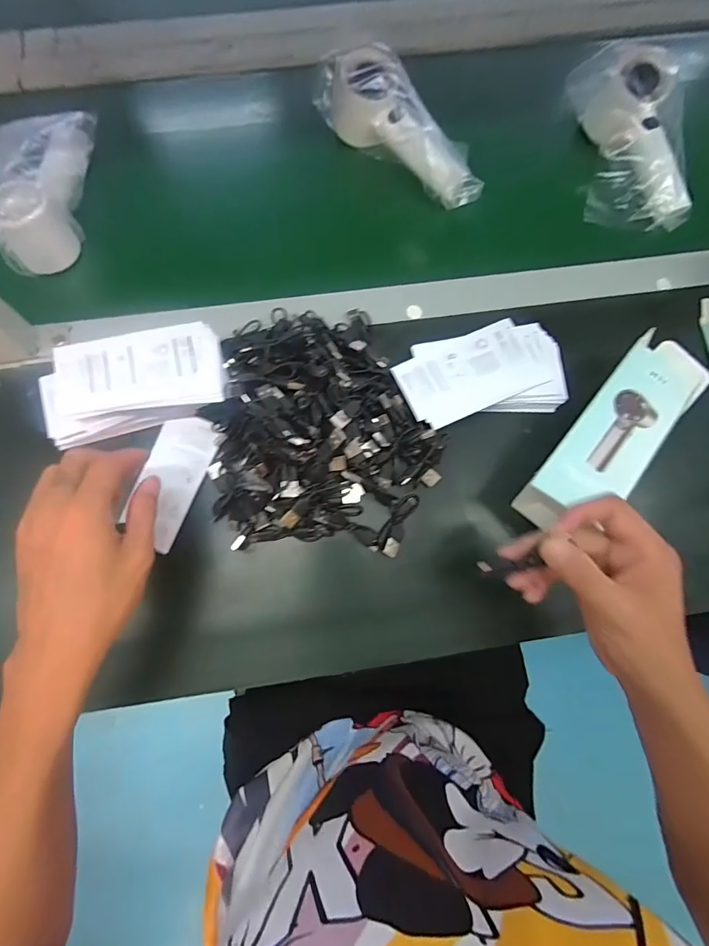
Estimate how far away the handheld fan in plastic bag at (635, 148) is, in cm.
44.8
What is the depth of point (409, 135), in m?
0.401
